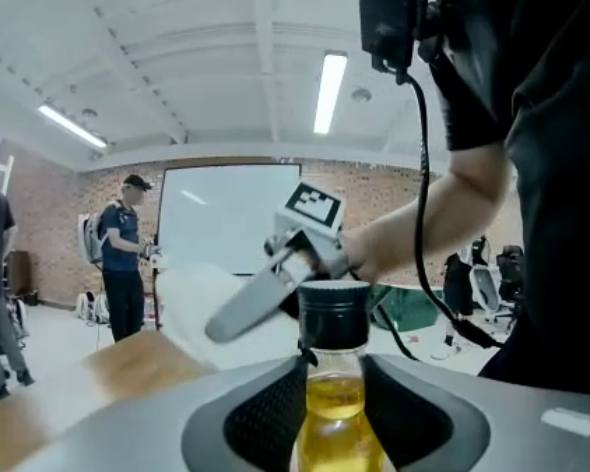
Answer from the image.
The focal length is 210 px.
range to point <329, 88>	5.5 feet
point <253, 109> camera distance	8.8 feet
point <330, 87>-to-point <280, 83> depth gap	1.6 feet
